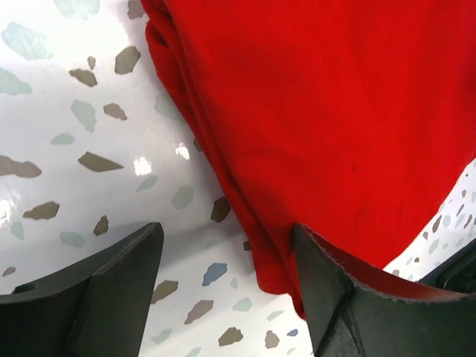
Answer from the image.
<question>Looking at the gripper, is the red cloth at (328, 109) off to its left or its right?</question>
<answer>Easy: right.</answer>
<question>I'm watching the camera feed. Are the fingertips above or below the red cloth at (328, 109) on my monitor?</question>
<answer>The fingertips appear below the red cloth at (328, 109) in the image.</answer>
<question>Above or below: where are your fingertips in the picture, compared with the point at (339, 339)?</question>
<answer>In the picture, the fingertips are above the point at (339, 339).</answer>
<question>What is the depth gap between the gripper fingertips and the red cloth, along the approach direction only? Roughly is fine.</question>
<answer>Roughly 5 centimetres ahead of the tips.</answer>
